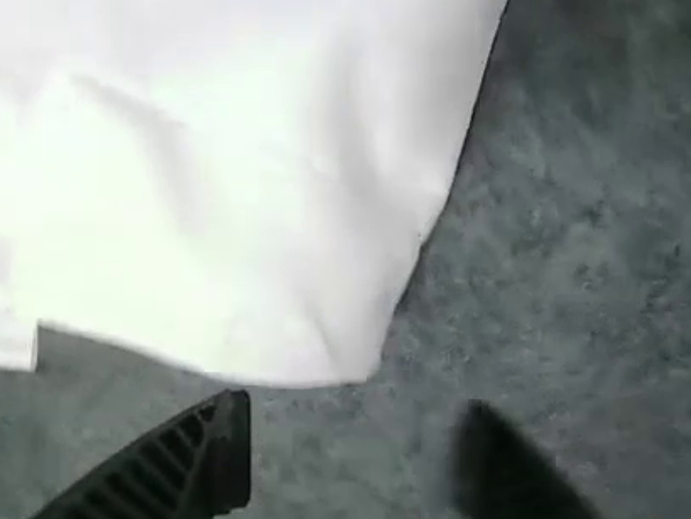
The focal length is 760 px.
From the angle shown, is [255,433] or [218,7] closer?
[218,7]

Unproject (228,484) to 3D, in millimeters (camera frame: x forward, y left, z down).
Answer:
(120, 19, 36)

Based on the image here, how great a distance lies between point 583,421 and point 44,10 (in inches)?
7.25

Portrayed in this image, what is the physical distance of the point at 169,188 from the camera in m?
0.20

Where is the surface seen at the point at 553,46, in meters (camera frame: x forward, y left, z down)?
(0.187, -0.049, -0.051)

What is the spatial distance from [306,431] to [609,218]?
0.10 meters

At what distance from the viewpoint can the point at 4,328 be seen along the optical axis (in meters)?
0.21

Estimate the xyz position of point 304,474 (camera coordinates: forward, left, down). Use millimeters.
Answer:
(233, 13, 67)

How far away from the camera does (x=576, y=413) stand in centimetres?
22.7

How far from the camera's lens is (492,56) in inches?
7.39

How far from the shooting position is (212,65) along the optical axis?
0.611 feet

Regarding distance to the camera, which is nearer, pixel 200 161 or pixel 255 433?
pixel 200 161

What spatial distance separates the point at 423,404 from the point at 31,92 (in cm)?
13.7

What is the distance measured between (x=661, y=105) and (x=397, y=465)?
124mm

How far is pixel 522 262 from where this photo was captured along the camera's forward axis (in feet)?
0.68

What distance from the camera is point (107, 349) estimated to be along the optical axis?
0.21 metres

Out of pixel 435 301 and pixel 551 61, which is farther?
pixel 435 301

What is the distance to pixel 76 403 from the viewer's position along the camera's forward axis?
0.22 metres

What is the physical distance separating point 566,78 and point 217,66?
0.278ft

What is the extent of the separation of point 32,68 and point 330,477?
14.4 centimetres

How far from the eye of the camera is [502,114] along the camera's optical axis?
193 millimetres
